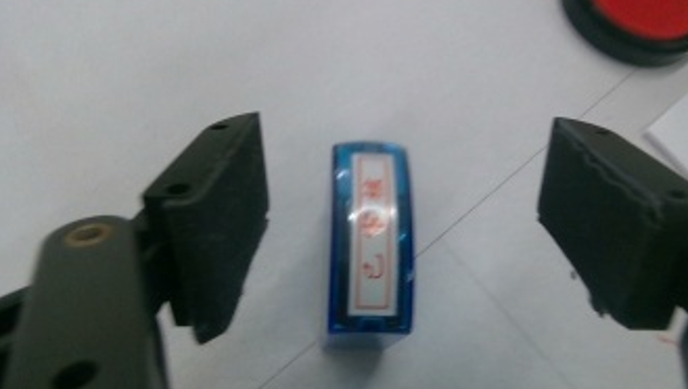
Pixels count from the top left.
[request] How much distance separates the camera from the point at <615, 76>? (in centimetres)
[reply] 19.3 centimetres
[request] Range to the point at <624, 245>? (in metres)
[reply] 0.077 metres
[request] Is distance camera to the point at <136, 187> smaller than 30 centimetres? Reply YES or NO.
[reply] YES
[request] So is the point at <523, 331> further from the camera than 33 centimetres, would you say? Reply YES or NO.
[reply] NO
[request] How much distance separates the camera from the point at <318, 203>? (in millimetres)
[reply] 165 millimetres
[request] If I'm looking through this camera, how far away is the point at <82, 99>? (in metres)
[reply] 0.174 metres
